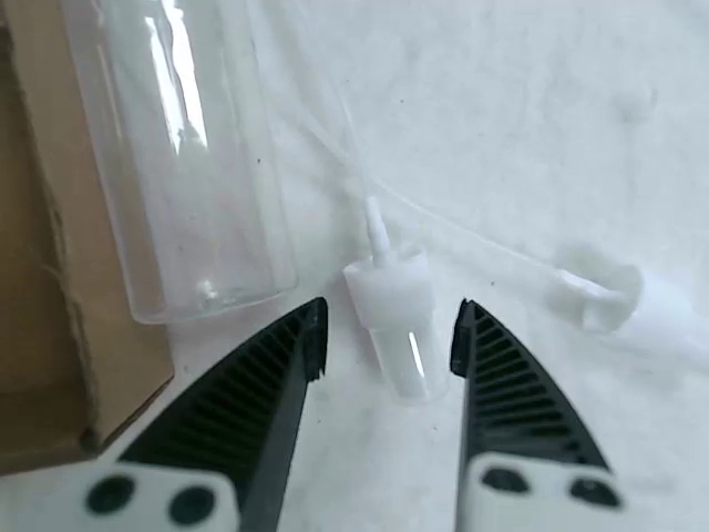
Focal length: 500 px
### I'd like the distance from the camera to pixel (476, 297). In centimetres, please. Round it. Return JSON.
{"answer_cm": 16}

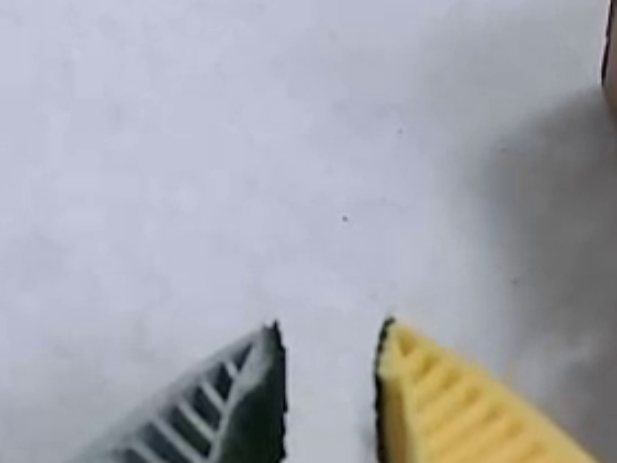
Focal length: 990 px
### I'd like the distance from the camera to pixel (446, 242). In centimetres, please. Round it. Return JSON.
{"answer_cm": 21}

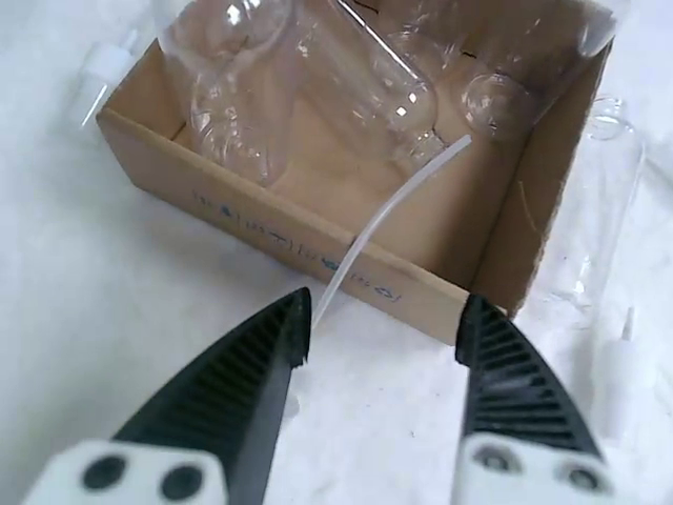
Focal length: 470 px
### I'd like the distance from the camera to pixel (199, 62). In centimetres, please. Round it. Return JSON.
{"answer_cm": 19}

